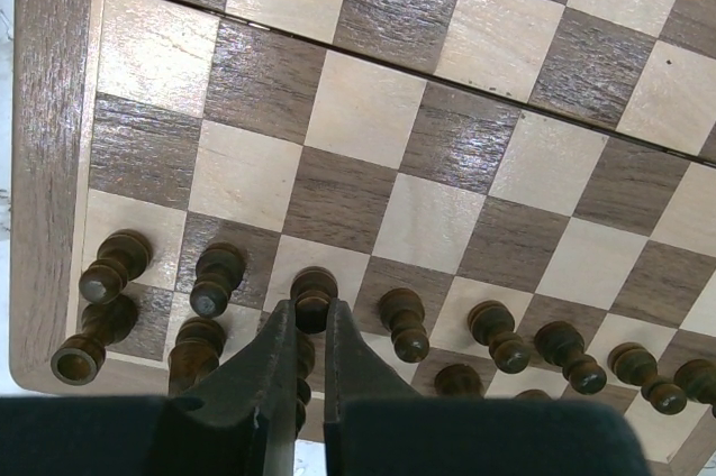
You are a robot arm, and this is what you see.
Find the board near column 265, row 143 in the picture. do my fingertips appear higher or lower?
Lower.

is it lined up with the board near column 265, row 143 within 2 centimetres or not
No.

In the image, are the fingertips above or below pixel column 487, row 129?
Below.

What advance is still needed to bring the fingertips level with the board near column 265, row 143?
~3.8 centimetres.

